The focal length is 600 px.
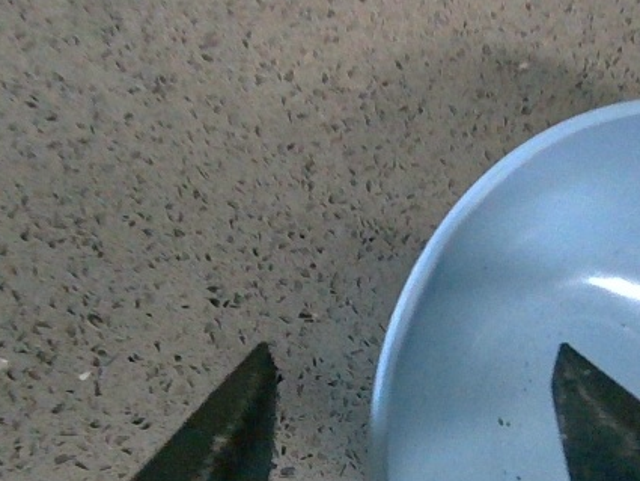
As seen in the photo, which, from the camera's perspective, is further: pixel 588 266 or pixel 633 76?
pixel 633 76

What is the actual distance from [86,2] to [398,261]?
0.350ft

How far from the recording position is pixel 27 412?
14.0 cm

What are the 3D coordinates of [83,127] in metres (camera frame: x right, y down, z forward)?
(-0.059, -0.028, 0.154)

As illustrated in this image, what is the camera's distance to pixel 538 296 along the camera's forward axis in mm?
149

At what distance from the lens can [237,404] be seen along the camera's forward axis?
8.4cm

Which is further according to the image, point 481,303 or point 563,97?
point 563,97

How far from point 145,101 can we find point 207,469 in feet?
0.362

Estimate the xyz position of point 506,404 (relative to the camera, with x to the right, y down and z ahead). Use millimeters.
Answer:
(47, 41, 147)

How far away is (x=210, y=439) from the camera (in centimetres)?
7.7

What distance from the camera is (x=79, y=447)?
0.139 m

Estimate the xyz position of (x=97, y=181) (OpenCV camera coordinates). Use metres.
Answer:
(-0.055, -0.015, 0.151)

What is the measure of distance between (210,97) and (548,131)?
0.300 feet

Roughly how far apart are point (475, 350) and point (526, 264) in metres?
0.024

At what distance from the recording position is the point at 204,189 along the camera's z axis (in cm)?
15.4

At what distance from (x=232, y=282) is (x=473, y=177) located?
70 mm

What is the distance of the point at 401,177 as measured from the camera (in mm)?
160

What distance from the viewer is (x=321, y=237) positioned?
0.508 feet

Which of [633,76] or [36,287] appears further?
[633,76]

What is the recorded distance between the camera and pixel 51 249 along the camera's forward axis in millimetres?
147
